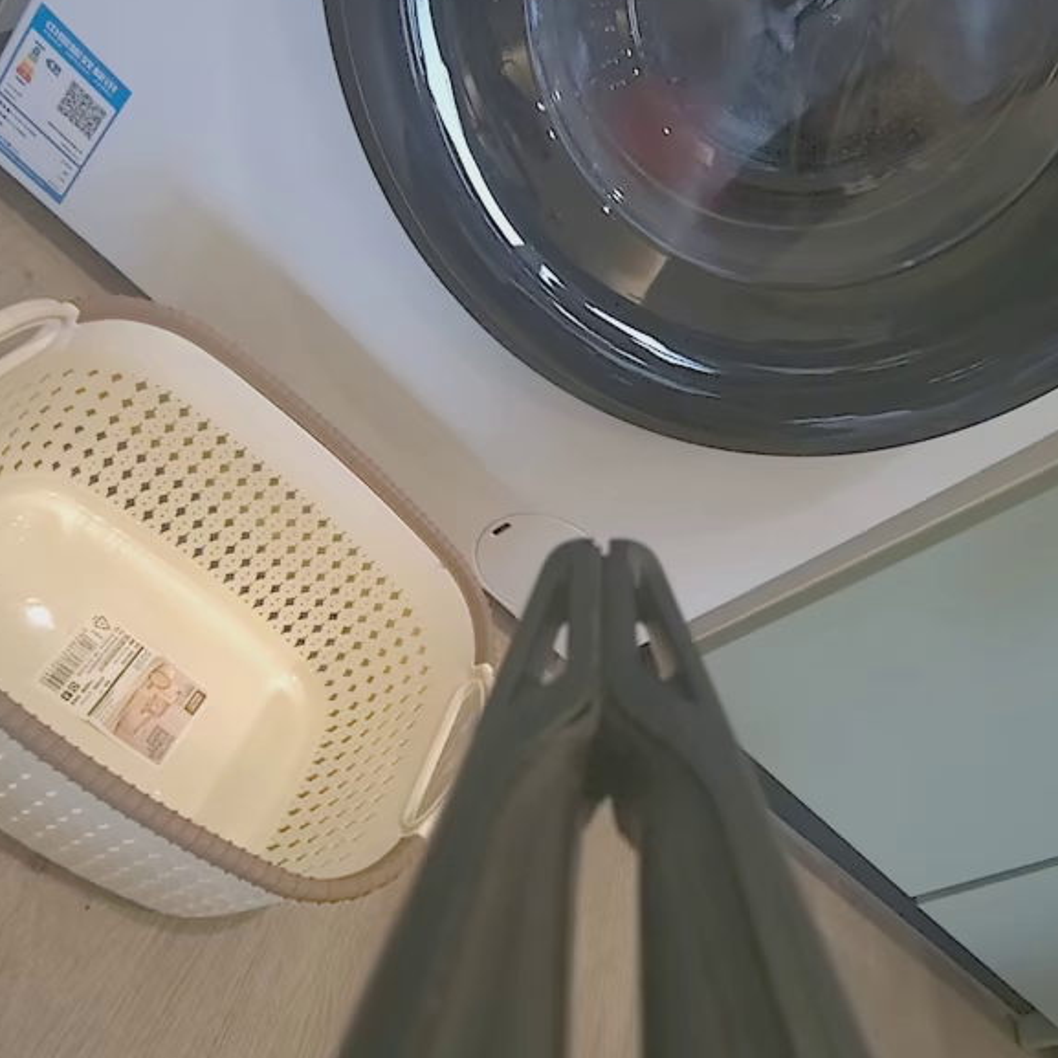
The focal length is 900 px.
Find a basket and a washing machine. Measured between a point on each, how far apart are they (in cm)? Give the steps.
Basket: at (156, 635), depth ≈ 53.4 cm
Washing machine: at (710, 158), depth ≈ 51.7 cm
Gap across the image ≈ 43.1 cm
Depth gap = 53.4 - 51.7 = 1.7 cm
Straight-line distance = √(gap across the image² + depth gap²) = √(43.1² + 1.7²) = 43.1 cm
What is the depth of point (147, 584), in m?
0.55
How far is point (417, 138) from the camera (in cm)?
49.5
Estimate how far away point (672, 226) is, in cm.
54.1
